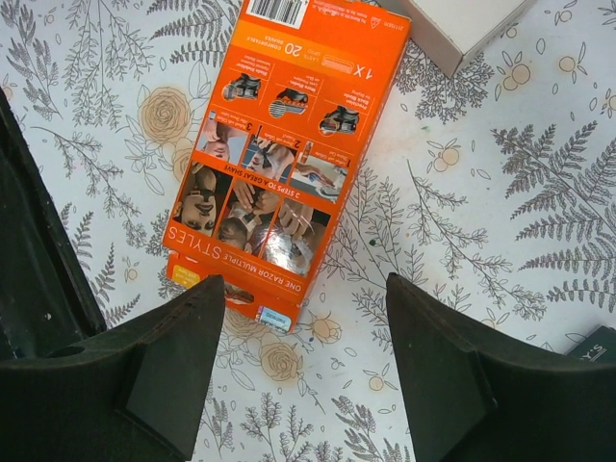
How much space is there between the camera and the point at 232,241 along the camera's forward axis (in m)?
0.230

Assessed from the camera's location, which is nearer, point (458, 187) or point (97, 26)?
point (458, 187)

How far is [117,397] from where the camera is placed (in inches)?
2.66

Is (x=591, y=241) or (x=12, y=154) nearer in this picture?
(x=591, y=241)

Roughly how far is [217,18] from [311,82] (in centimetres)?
9.3

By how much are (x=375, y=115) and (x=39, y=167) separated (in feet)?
0.840

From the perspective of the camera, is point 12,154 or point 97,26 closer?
point 97,26

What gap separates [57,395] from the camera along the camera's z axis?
0.168 ft

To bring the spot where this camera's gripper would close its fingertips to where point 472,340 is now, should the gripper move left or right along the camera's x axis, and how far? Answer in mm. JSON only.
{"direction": "right", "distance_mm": 38}

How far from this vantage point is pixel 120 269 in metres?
0.277

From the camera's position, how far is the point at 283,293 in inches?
8.93

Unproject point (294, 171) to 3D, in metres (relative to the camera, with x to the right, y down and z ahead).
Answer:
(-0.008, -0.037, 0.220)

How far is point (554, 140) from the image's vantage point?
214 millimetres

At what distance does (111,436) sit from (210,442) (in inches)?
9.23

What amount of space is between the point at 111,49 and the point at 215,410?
269 mm

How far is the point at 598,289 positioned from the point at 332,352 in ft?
0.526

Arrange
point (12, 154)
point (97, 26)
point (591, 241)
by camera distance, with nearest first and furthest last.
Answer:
point (591, 241), point (97, 26), point (12, 154)

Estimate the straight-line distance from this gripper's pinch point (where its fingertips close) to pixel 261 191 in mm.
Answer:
92

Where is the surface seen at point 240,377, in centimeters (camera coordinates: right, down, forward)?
(-4.7, 9.9, 26.2)

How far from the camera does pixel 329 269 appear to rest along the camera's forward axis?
24.5cm

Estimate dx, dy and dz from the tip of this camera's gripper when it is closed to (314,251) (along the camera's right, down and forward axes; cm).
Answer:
(0.5, -1.0, 7.2)

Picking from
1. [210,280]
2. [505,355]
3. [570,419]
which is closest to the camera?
[570,419]

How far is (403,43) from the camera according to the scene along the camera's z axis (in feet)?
0.677

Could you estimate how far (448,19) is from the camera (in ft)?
0.631

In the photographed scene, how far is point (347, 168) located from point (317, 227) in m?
0.038

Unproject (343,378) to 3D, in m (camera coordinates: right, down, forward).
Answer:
(0.023, 0.094, 0.247)

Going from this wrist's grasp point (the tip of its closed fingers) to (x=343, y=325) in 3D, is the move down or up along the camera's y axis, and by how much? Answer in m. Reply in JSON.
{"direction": "down", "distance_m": 0.039}
